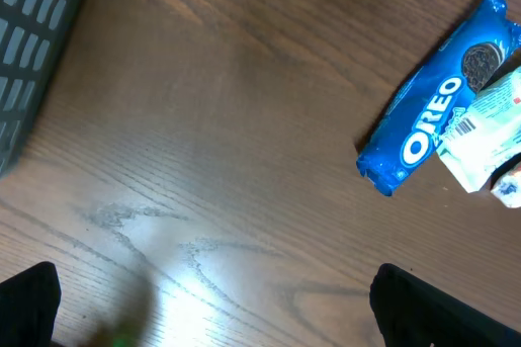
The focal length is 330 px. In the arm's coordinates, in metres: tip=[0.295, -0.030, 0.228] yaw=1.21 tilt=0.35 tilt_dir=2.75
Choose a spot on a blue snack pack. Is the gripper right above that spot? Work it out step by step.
Blue snack pack: pixel (434, 98)
Going straight down, the gripper lands at: (208, 173)
Error right in the image ~ 0.203 m
Error up in the image ~ 0.076 m
Image right, in the arm's axes = (cos(yaw), sin(yaw)) = (cos(1.21), sin(1.21)) = (0.353, 0.936)
Image up, in the arm's axes = (-sin(yaw), cos(yaw)) = (-0.936, 0.353)
Move = error right * image right + error up * image up = 0.203 * (0.353, 0.936) + 0.076 * (-0.936, 0.353) = (0.001, 0.217) m
Goal = tip + move = (0.295, -0.030) + (0.001, 0.217) = (0.296, 0.187) m
Distance to move = sqrt(0.001**2 + 0.217**2) = 0.217 m
Lined up (within 0.02 m)? 0.217 >= 0.02, so no
